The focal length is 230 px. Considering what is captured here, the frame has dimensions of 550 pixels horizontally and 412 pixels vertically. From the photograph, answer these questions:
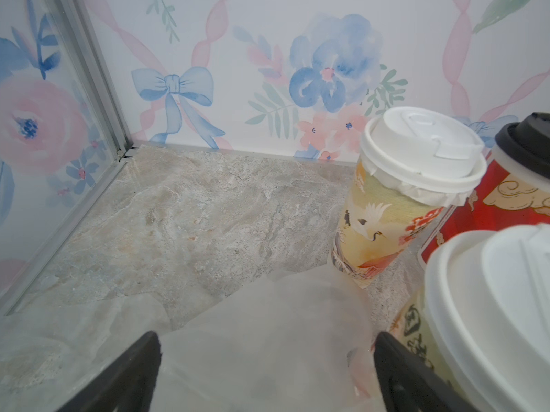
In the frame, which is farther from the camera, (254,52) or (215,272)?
(254,52)

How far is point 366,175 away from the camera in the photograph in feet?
0.60

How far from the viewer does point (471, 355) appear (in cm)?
8.1

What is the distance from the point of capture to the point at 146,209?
0.33 meters

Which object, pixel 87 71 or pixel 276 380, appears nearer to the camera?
pixel 276 380

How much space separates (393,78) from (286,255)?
13.27 inches

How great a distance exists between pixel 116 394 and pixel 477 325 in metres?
0.12

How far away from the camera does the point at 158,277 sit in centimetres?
26.6

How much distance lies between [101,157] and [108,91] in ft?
0.38

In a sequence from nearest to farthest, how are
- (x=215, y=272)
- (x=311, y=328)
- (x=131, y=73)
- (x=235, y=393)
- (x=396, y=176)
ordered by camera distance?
(x=396, y=176), (x=235, y=393), (x=311, y=328), (x=215, y=272), (x=131, y=73)

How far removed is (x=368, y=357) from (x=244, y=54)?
1.401ft

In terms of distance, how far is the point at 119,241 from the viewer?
29.4 centimetres

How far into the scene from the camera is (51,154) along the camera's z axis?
340 millimetres

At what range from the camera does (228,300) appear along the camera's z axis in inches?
10.04

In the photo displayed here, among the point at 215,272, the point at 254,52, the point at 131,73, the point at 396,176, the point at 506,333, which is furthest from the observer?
the point at 131,73

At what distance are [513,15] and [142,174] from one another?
0.60 m

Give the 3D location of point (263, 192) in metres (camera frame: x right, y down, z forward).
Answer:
(-0.019, -0.020, 0.376)

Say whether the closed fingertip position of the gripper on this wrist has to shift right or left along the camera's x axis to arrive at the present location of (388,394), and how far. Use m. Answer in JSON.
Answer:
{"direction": "right", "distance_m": 0.042}

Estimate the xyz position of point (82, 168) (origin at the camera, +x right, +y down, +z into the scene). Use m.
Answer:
(-0.336, -0.062, 0.396)

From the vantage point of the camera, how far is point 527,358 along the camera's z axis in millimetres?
74

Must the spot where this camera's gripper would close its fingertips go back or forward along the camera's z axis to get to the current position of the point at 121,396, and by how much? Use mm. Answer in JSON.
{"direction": "back", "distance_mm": 26}

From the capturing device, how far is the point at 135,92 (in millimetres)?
422

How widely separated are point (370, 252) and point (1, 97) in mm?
454

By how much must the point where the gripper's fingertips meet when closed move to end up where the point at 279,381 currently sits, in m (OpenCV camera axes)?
(0.006, 0.099, 0.115)

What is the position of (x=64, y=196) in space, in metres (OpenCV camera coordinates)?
(-0.340, -0.014, 0.366)

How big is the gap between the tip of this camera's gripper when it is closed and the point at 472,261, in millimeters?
90

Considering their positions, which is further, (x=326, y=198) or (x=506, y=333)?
(x=326, y=198)
